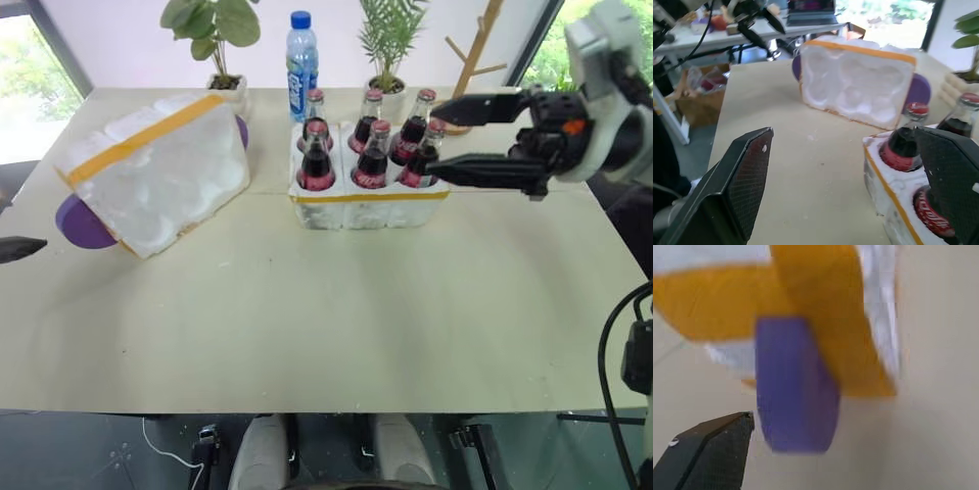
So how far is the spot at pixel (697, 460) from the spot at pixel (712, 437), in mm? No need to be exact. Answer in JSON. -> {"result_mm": 9}
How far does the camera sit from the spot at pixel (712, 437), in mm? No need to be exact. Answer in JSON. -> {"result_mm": 79}
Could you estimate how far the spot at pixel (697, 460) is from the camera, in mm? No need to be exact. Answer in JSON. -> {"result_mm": 71}
